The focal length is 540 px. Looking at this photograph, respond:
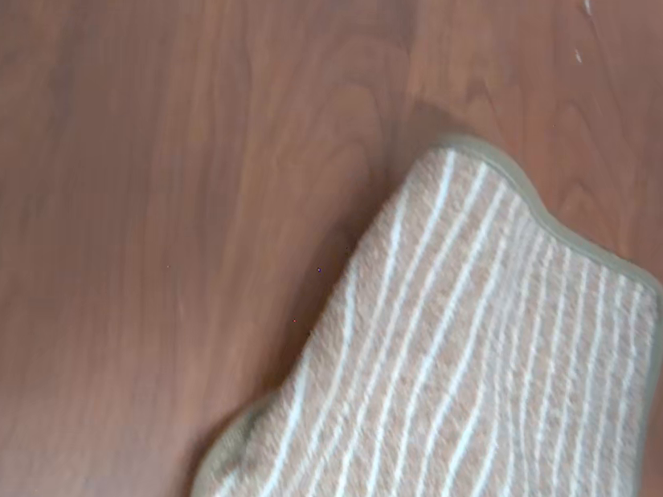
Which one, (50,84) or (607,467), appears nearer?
(50,84)

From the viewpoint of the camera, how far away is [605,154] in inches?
11.78

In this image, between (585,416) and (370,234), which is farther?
(585,416)

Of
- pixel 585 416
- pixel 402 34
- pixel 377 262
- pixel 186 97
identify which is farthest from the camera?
pixel 585 416

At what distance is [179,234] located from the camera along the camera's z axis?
7.67 inches

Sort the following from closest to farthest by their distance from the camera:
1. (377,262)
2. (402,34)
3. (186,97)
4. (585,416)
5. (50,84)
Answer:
(50,84) → (186,97) → (377,262) → (402,34) → (585,416)

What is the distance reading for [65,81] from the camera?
7.09 inches

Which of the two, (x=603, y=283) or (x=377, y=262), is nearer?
(x=377, y=262)

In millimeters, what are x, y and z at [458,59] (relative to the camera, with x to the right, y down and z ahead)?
(58, -83, 260)

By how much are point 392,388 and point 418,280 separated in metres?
0.044

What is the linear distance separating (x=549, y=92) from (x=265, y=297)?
179 millimetres

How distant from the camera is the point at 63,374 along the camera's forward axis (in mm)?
174

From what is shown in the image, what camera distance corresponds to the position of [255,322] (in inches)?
8.20

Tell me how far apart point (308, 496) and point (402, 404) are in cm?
5.3

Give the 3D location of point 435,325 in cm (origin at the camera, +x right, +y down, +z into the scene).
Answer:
(4.4, 3.1, 24.1)

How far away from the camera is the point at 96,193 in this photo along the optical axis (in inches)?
7.19

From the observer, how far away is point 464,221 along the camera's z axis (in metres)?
0.248

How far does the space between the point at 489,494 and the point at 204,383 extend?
0.140m

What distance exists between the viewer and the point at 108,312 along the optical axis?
0.182m

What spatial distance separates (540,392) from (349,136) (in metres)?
0.147

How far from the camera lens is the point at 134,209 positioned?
18.8 cm

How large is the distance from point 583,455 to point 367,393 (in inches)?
5.05

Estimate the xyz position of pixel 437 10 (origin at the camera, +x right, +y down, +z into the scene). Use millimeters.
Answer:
(47, -103, 256)
